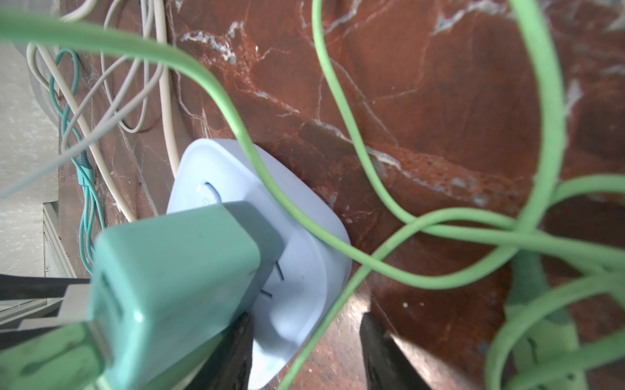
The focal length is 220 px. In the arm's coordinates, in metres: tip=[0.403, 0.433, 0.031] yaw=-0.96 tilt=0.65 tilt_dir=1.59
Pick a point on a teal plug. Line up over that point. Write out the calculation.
Teal plug: at (183, 270)
Spot straight below the gripper: (301, 322)
Gap right in the picture ~ -0.003 m
Gap up in the picture ~ 0.039 m
Picture right, in the arm's axes = (cos(yaw), sin(yaw)) = (cos(-0.96), sin(-0.96)) = (0.574, -0.819)
Picture up, in the arm's axes = (-sin(yaw), cos(yaw)) = (0.819, 0.574)
Move = gap right * picture right + gap up * picture up = -0.003 * (0.574, -0.819) + 0.039 * (0.819, 0.574) = (0.030, 0.025) m
Target = tip + move = (0.403, 0.433) + (0.030, 0.025) = (0.433, 0.458) m
Length of the move = sqrt(0.030**2 + 0.025**2) = 0.039 m
Lined up to begin with (within 0.02 m)? 0.039 >= 0.02, so no
